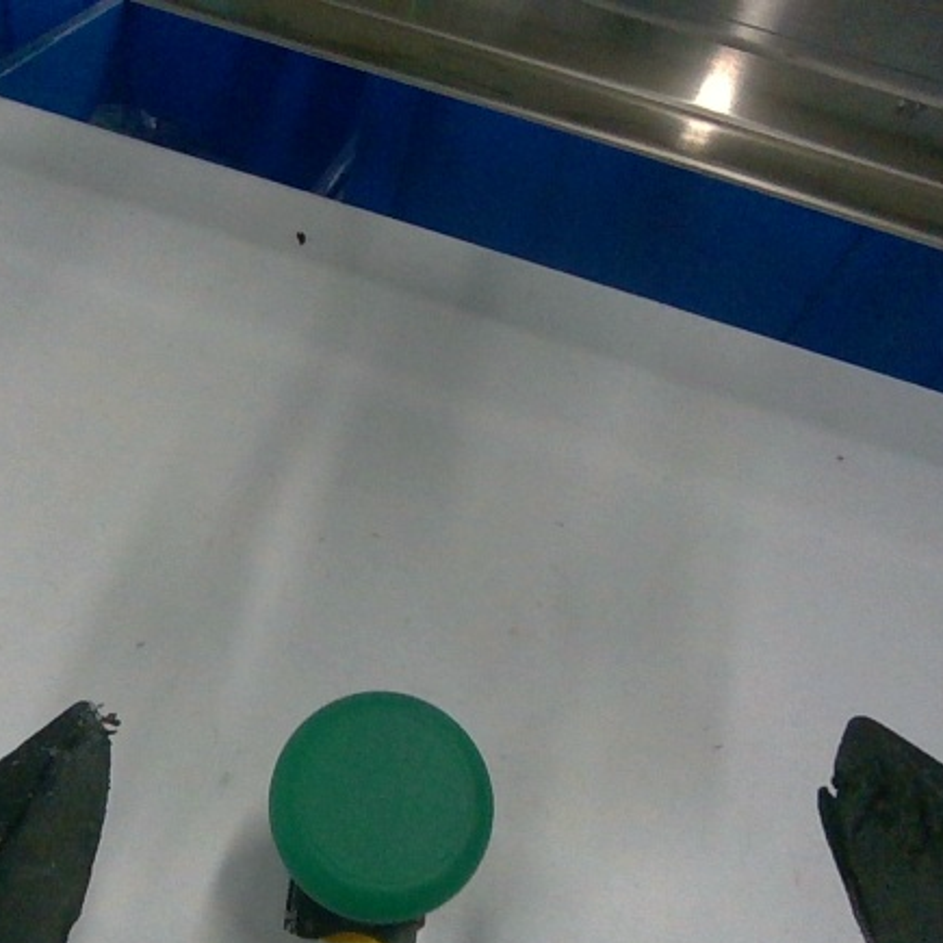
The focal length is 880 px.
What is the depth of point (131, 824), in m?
0.209
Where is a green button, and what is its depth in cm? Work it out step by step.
Position in the image: (380, 801)
Endpoints: (300, 726), (461, 887)
Apparent size = √((461 - 300)² + (887 - 726)²) = 228 px
Actual size ≈ 3.7 cm
Distance = focal length · actual size / apparent size = 880 · 3.7 / 228 = 14.3 cm
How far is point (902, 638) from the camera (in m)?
0.265
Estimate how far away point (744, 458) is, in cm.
29.2
